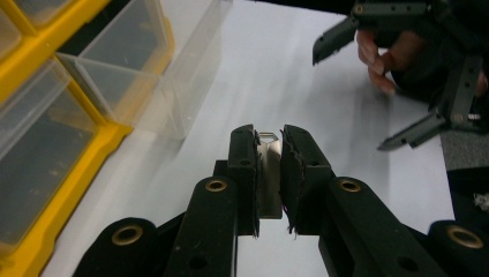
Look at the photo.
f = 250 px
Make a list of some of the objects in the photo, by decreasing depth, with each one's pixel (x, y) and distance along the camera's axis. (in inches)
- yellow storage organizer: [55, 135]; 7.3 in
- clear plastic drawer: [44, 130]; 6.9 in

